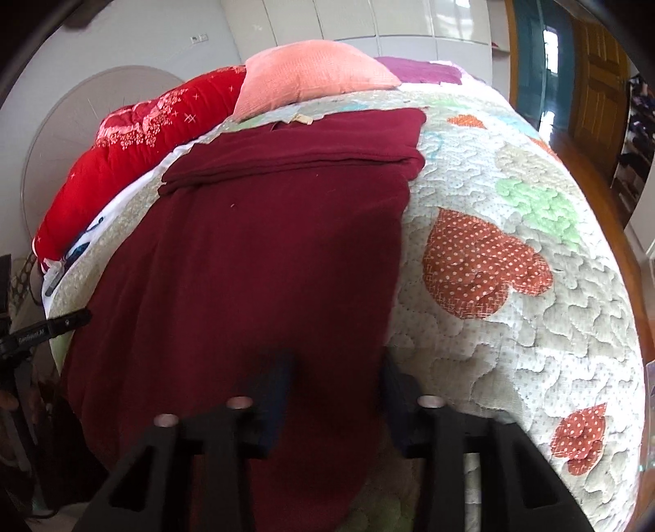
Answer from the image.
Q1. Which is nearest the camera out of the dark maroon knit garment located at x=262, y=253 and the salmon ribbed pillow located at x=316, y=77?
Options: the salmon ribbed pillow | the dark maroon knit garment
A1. the dark maroon knit garment

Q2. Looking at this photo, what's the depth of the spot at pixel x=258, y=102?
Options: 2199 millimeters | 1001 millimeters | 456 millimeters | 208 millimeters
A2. 456 millimeters

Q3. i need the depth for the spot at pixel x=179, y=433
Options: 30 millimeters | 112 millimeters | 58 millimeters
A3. 58 millimeters

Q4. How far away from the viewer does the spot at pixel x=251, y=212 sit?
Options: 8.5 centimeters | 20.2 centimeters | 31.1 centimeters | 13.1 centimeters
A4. 20.2 centimeters

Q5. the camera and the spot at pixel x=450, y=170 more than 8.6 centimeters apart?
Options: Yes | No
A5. Yes

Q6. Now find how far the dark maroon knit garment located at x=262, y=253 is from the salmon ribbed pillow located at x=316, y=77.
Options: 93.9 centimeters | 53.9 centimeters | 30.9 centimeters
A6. 53.9 centimeters

